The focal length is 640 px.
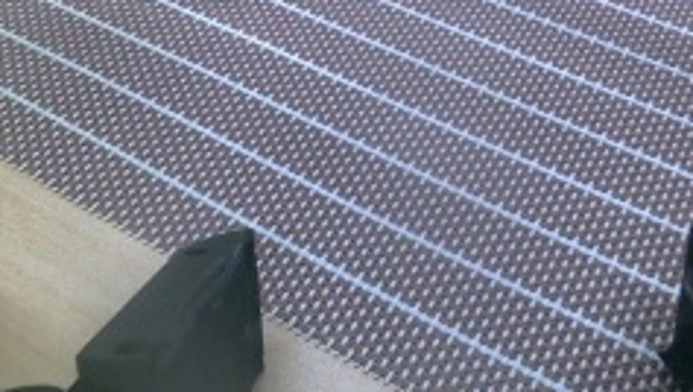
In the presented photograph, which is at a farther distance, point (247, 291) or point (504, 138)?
point (504, 138)

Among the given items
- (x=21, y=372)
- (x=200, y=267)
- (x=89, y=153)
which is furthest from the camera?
(x=89, y=153)

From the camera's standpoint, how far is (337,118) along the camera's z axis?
5.18 inches

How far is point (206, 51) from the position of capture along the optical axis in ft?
0.476

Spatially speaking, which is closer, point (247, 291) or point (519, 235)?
point (247, 291)

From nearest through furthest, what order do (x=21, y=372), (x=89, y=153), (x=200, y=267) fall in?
(x=200, y=267) < (x=21, y=372) < (x=89, y=153)

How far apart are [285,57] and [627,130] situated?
7.4 cm

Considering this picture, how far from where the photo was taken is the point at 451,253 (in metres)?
0.113

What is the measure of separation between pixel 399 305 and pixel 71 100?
0.272ft

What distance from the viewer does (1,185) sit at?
0.425 feet

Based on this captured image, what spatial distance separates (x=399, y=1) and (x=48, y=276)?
9.4 cm

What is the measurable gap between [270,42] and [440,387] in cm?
8.5

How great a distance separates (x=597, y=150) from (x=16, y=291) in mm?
111

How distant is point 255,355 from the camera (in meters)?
0.103

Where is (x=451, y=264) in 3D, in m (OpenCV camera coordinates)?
(0.019, 0.012, 0.111)

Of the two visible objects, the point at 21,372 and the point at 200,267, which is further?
the point at 21,372

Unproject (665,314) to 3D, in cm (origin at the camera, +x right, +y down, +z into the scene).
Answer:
(5.4, 2.0, 10.2)

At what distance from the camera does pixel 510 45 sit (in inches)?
5.48

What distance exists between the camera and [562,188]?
0.118 m

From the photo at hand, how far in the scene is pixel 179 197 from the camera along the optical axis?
0.408 feet

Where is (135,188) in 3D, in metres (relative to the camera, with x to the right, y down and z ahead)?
(-0.040, -0.001, 0.126)

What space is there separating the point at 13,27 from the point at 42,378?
0.086 metres

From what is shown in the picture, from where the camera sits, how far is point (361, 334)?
10.6cm
